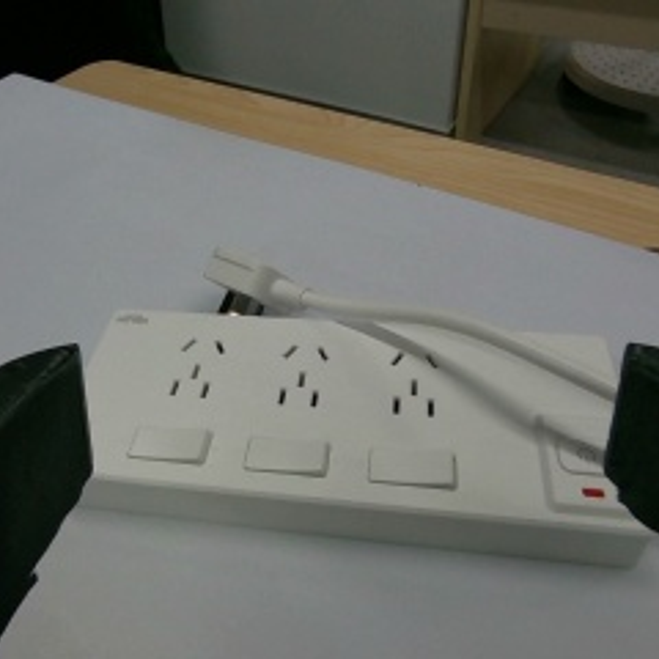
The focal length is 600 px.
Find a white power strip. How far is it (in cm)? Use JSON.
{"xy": [372, 432], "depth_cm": 21.8}
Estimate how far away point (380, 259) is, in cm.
32.5
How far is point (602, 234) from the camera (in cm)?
35.7
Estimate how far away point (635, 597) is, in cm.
19.4
